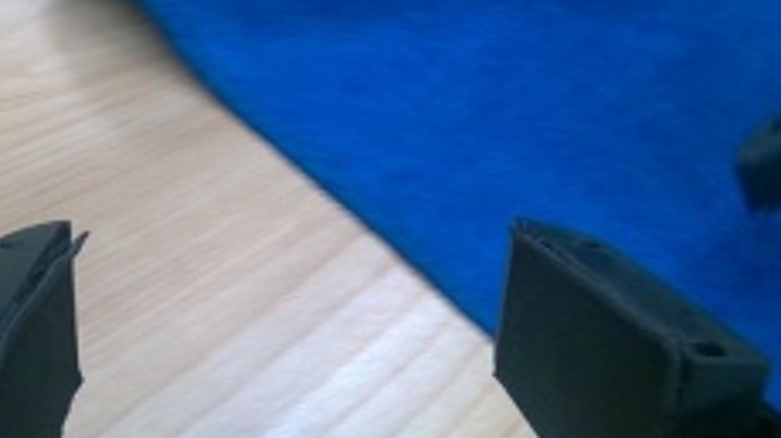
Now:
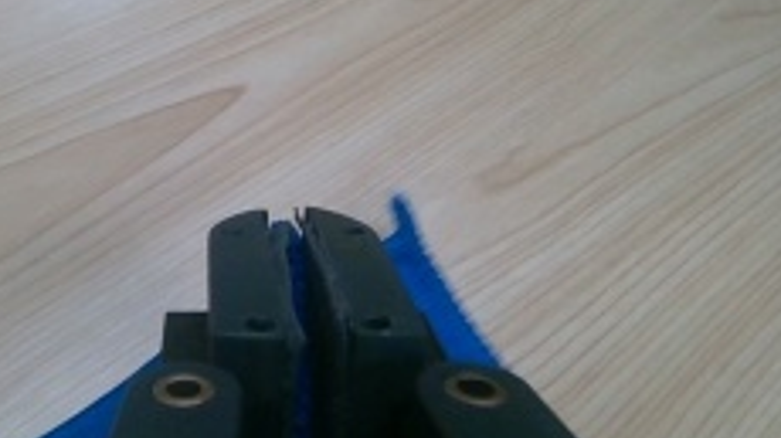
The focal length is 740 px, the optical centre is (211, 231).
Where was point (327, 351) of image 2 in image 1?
on the gripper
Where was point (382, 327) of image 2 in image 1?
on the gripper
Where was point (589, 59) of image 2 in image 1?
out of view
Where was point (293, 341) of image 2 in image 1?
on the gripper
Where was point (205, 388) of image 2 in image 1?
on the gripper
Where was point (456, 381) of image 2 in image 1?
on the gripper
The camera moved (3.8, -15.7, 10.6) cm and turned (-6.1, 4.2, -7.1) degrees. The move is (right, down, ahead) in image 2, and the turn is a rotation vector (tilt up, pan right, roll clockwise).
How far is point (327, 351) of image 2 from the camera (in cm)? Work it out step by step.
Same point in image 1: it moves with the camera, so can't triangulate
Estimated depth ≈ 8.3 cm
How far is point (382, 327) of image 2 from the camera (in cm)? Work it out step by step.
Same point in image 1: it moves with the camera, so can't triangulate
Estimated depth ≈ 8.1 cm
